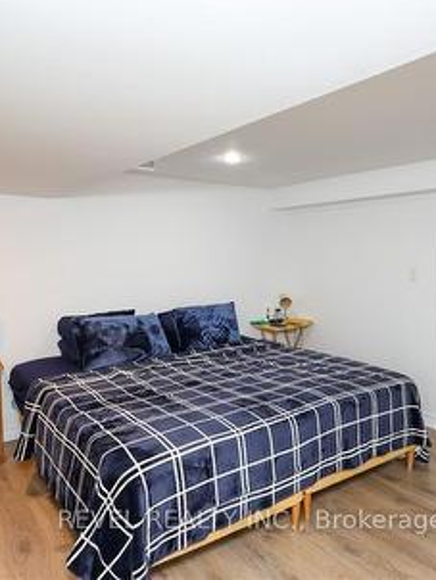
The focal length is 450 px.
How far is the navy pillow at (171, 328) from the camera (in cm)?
406.2
